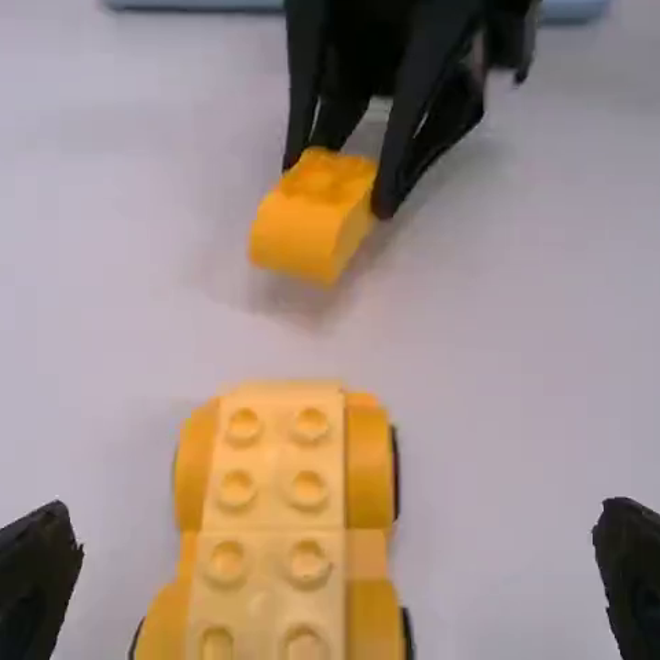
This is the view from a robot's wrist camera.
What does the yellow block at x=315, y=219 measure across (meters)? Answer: 0.040
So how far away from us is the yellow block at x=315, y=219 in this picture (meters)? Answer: 0.177
